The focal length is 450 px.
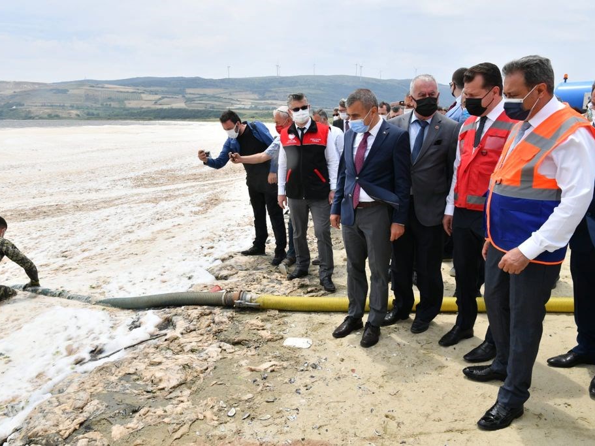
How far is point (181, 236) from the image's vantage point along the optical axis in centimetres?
877

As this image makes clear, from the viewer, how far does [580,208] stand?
2505 mm

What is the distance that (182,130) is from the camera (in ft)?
139

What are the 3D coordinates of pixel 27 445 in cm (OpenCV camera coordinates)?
(-197, 163, 326)

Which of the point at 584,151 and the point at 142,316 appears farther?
the point at 142,316

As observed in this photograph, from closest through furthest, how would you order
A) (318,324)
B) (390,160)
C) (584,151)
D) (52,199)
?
(584,151) → (390,160) → (318,324) → (52,199)

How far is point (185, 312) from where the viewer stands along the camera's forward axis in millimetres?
5183

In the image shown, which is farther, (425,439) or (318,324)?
(318,324)

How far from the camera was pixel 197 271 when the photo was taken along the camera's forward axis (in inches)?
267

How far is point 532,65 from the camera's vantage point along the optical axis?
267cm

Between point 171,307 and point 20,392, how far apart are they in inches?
69.9

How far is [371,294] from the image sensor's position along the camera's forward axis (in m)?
4.31

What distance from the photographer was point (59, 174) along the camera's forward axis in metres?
16.9

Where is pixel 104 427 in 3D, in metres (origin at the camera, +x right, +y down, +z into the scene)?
(-1.47, 1.56, 3.40)

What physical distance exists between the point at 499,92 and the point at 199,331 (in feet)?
12.0

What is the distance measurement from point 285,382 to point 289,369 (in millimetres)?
183

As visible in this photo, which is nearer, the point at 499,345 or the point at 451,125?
the point at 499,345

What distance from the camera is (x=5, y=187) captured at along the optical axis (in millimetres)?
14742

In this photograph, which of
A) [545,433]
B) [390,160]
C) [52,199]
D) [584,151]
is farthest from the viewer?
[52,199]

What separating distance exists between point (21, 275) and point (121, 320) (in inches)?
145

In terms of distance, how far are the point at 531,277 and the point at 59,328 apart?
4.67 metres

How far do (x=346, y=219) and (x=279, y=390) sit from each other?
163cm

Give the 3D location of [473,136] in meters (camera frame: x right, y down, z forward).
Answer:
(1.46, -0.72, 3.71)
